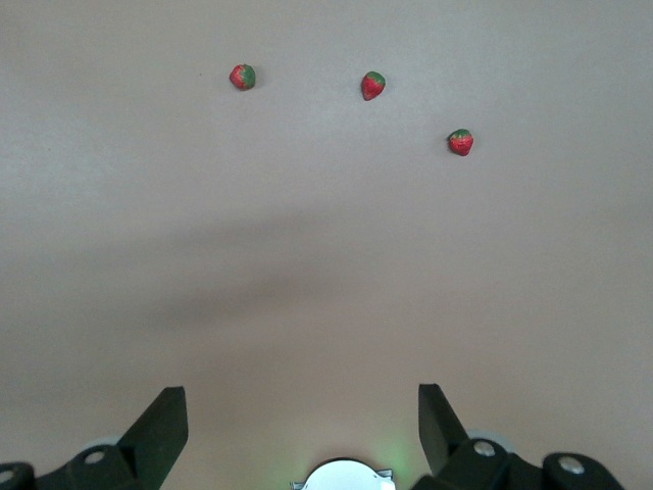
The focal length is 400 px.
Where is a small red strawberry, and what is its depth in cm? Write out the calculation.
Pixel: (372, 84)
Edges: (363, 93), (381, 75)
Size in pixels = √((381 - 363)² + (93 - 75)²) = 25 px
Actual size ≈ 3.4 cm
Depth = focal length · actual size / size in pixels = 400 · 3.4 / 25 = 54.4 cm
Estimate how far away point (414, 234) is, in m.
0.62
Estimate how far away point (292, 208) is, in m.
0.61
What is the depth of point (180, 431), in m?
0.15
